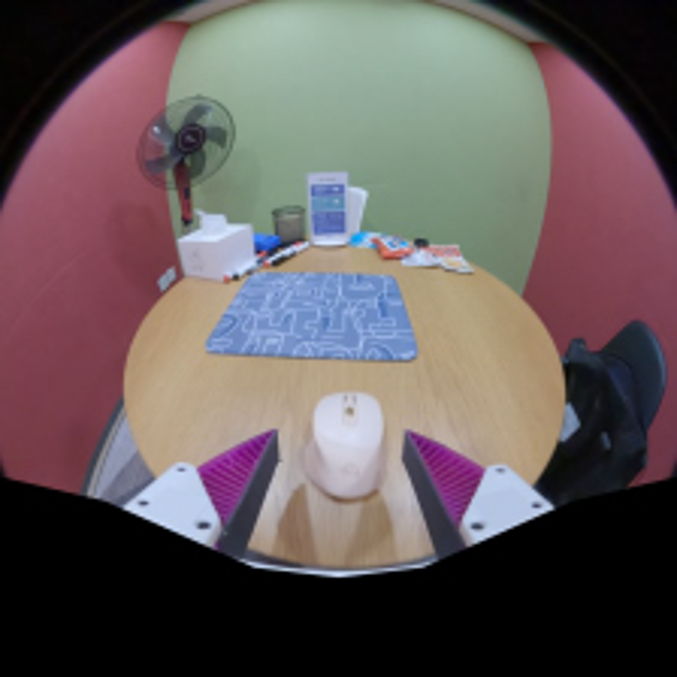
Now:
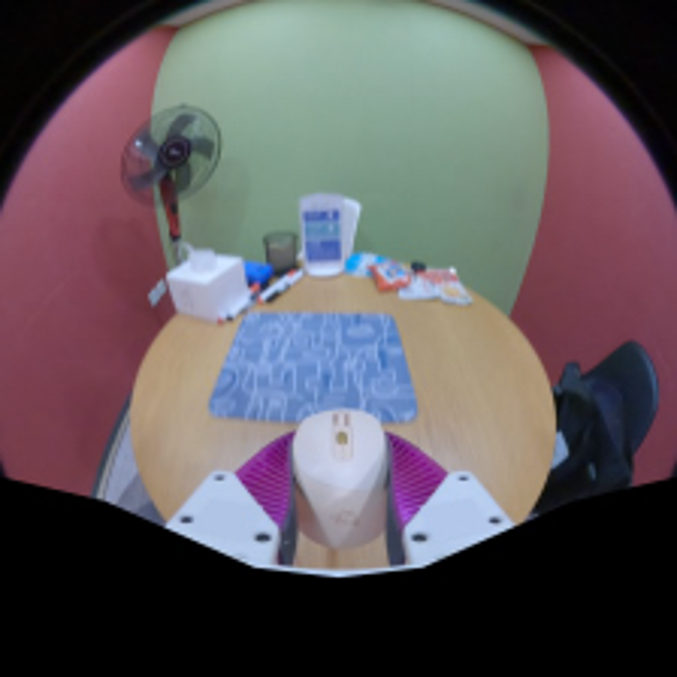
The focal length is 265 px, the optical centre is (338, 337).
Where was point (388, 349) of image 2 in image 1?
[388, 301]
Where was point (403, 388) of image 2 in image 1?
[403, 332]
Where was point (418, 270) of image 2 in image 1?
[421, 245]
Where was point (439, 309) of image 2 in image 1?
[441, 275]
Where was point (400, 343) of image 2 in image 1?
[400, 297]
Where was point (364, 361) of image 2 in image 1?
[364, 309]
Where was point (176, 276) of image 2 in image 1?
[186, 240]
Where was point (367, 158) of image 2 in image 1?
[374, 151]
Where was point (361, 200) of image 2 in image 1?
[367, 188]
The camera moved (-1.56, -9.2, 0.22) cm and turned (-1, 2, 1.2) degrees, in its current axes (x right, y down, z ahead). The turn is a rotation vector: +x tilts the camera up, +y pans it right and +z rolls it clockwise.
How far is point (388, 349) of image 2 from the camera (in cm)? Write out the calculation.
Match in image 1: (388, 301)
Lens distortion: small
Corrected for the turn = (388, 301) rotated by (1, -2, -1.2) degrees = (378, 296)
Disparity in y = 296 - 349 = -53 px
Pixels from centre = 296 - 337 = -41 px
Depth = (focal length * move down - pixels from centre * move ahead) / disparity = (265 * (-9.2) - (-41) * 0.22) / (-53) = (-2438 - (-9.02)) / (-53) = -2428.98 / (-53) = 45.8 cm
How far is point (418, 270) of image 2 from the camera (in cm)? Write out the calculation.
Match in image 1: (421, 245)
Lens distortion: too large to triangulate
Depth by eye ~ 69.0 cm
